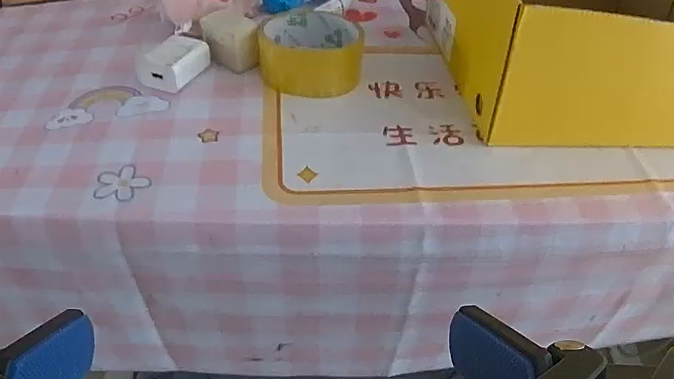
If a card slides sideways across the lens and the white charger at (180, 59) is still visible after the yellow tape roll at (310, 52) is hidden, which side did the card come from, left or right? right
To place a cup beside the white charger at (180, 59) on the side away from the yellow tape roll at (310, 52), should it go right or left of the white charger at (180, 59) in the image? left
